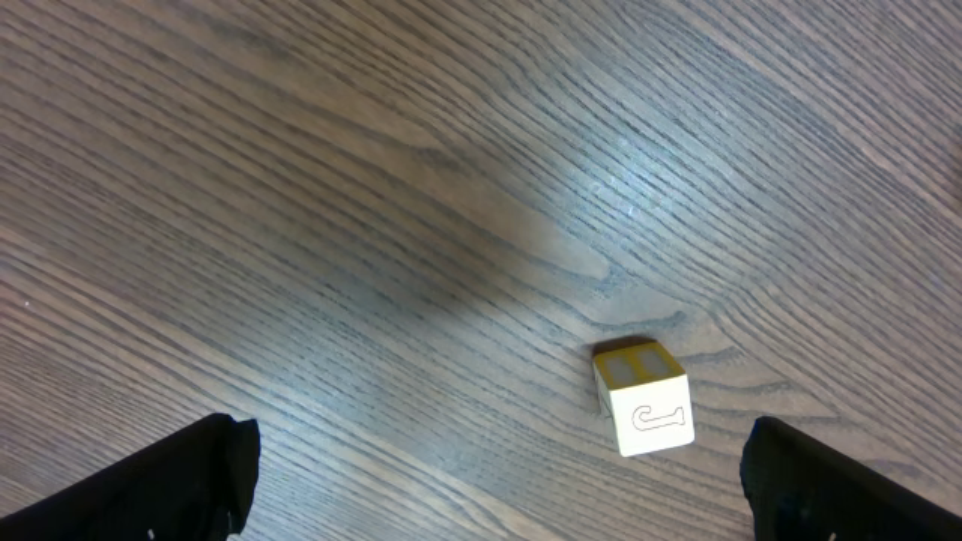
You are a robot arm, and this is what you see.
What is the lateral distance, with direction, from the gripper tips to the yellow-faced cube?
Looks like 61 millimetres to the right.
